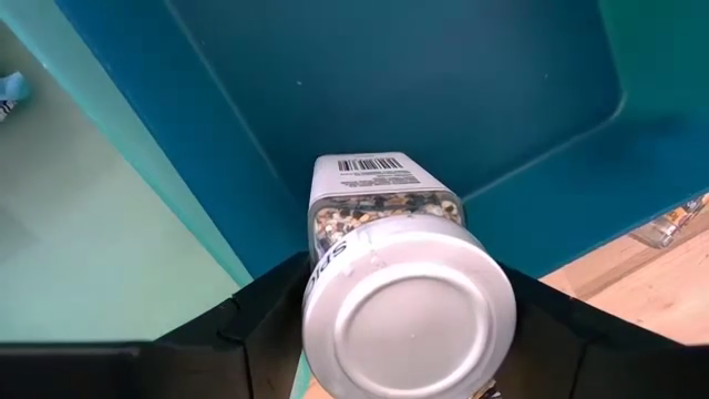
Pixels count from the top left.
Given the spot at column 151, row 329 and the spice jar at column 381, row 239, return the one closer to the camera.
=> the spice jar at column 381, row 239
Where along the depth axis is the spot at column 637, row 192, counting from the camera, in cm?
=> about 13.3 centimetres
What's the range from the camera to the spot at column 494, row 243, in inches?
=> about 5.8 inches
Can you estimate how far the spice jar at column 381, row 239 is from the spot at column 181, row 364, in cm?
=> about 3.7 centimetres
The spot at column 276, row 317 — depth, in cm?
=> about 7.3 centimetres
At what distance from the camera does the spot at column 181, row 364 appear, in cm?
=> about 4.1 centimetres
